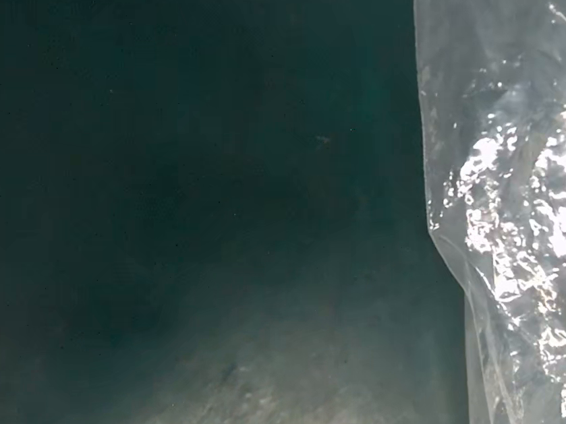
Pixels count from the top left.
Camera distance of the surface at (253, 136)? About 13.8 cm
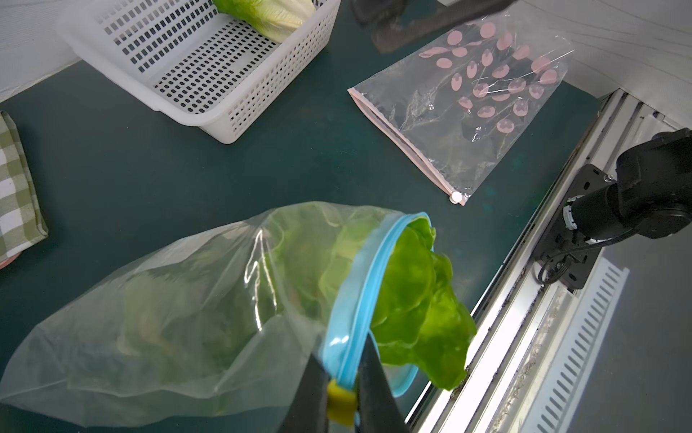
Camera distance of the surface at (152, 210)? About 33.9 cm
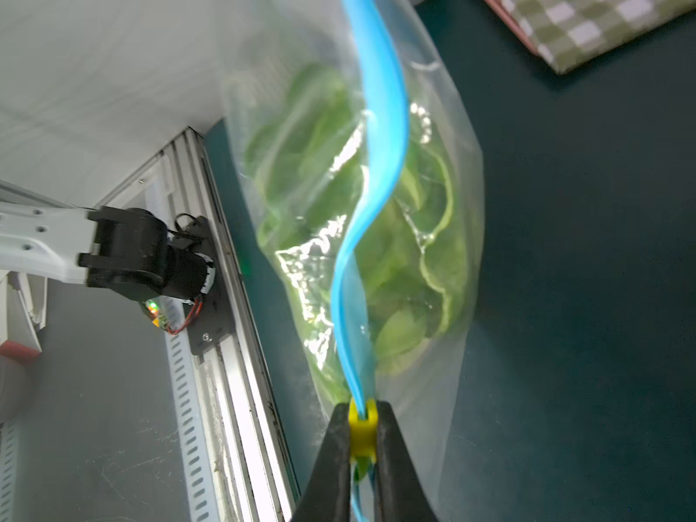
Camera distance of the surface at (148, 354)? About 46.3 cm
